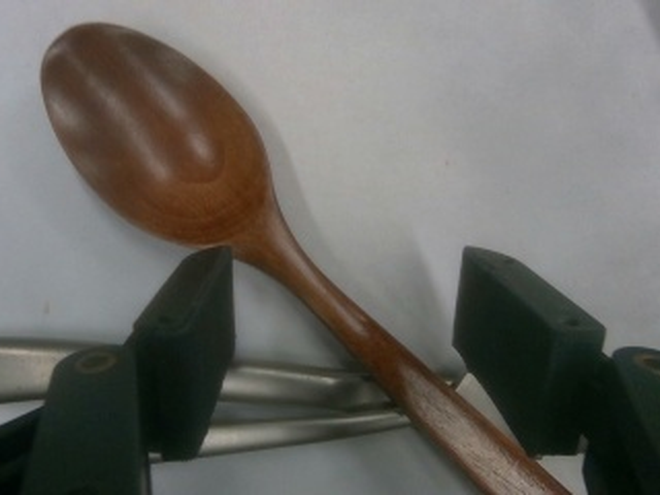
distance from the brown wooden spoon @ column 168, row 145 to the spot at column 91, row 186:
24 mm
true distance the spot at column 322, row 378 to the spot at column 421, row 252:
43 mm
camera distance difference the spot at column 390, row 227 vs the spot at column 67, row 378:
65 mm
